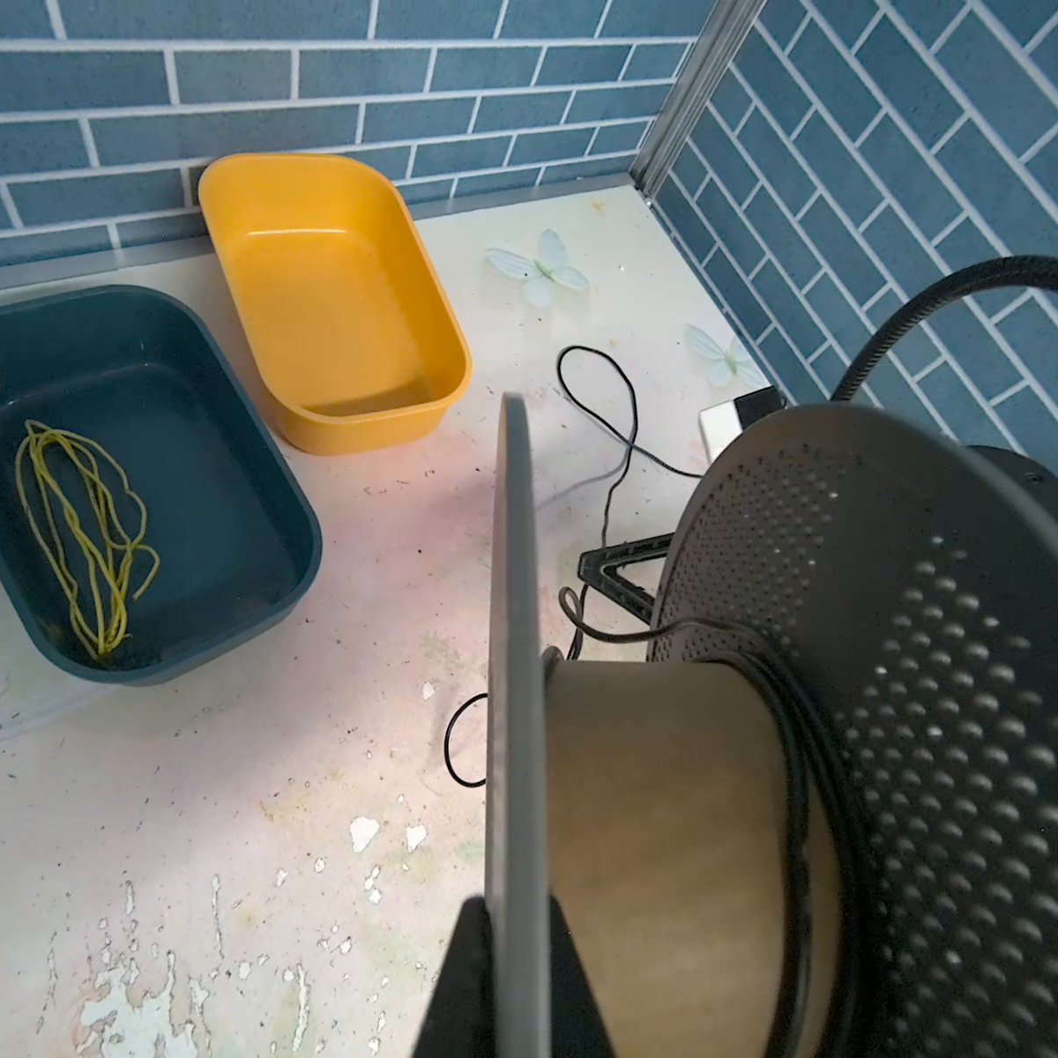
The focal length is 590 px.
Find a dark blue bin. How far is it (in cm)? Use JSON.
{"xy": [101, 361], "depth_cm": 43.1}
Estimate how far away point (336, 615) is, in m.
0.441
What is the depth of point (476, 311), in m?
0.592
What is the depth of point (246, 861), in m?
0.370
